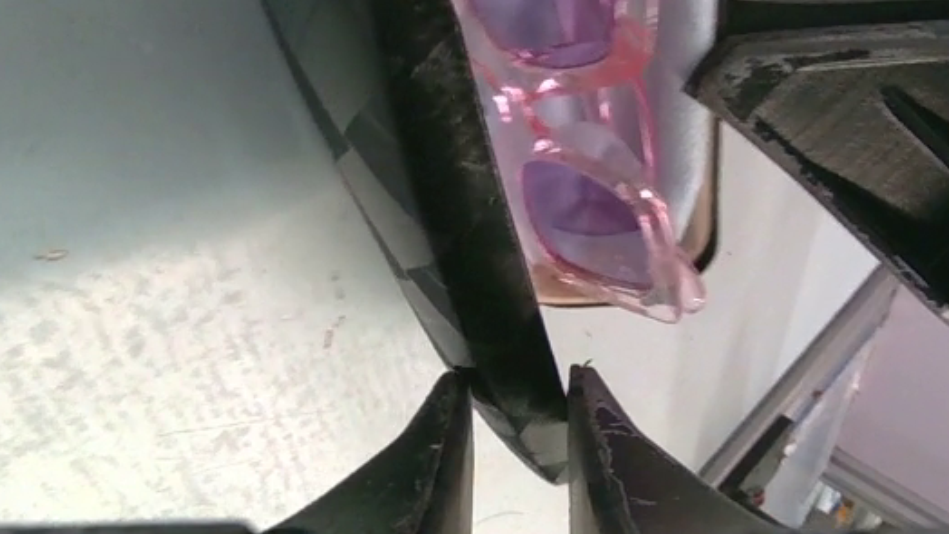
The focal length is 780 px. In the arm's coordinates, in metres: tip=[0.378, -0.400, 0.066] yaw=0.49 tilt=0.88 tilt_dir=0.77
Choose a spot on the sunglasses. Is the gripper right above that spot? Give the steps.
Sunglasses: at (575, 102)
Going straight down, the gripper lands at: (354, 275)
Offset right in the image: about 0.032 m
Offset up in the image: about 0.041 m
Image right, in the arm's axes = (cos(yaw), sin(yaw)) = (cos(0.49), sin(0.49)) = (0.882, 0.471)
Image up, in the arm's axes = (-sin(yaw), cos(yaw)) = (-0.471, 0.882)
Move = offset right * image right + offset up * image up = 0.032 * (0.882, 0.471) + 0.041 * (-0.471, 0.882) = (0.009, 0.051) m
New position = tip + move = (0.378, -0.400) + (0.009, 0.051) = (0.387, -0.349) m
Distance to move = sqrt(0.009^2 + 0.051^2) = 0.052 m
Lined up (within 0.02 m)? 0.052 >= 0.02, so no
